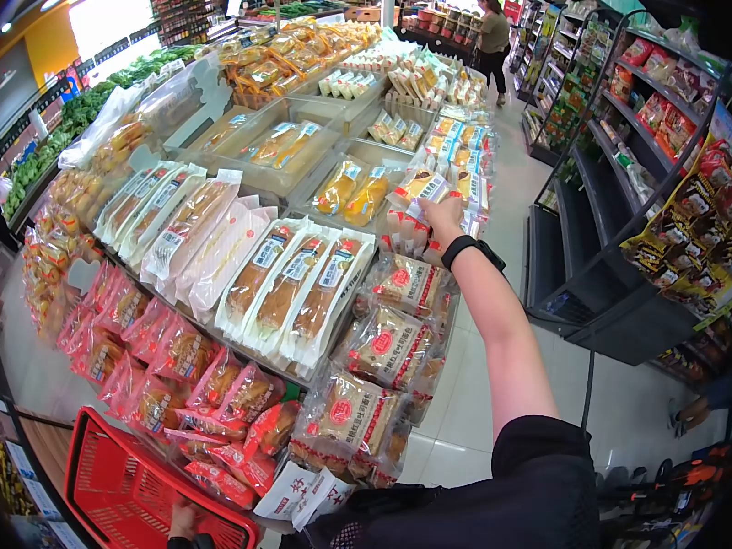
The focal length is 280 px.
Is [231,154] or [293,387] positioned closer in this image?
[293,387]

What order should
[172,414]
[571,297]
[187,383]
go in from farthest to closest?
[571,297]
[187,383]
[172,414]

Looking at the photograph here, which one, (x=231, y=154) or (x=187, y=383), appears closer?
(x=187, y=383)

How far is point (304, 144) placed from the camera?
0.581 m

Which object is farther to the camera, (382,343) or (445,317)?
(445,317)

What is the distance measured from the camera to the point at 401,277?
19.67 inches

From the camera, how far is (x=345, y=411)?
37.8 centimetres

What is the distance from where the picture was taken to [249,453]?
374 mm

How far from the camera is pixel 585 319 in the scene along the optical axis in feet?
3.719

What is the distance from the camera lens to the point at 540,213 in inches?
65.21

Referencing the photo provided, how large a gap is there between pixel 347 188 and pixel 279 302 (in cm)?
35.0

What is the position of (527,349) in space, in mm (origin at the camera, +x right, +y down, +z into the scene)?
(180, 84, 269)

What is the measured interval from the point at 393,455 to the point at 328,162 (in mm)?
658

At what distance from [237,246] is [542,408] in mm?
493

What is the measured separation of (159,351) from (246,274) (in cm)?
23.7

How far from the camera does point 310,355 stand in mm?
404

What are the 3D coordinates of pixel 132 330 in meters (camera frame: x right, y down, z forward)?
(-0.484, 0.120, 0.427)

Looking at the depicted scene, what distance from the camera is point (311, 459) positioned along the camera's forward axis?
15.29 inches

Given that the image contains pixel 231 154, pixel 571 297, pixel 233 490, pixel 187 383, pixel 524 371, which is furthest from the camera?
pixel 571 297

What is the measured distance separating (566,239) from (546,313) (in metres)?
0.412

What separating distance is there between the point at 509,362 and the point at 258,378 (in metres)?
0.405

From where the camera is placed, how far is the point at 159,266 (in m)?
0.397

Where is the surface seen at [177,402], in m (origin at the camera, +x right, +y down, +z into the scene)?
(-0.360, 0.251, 0.413)
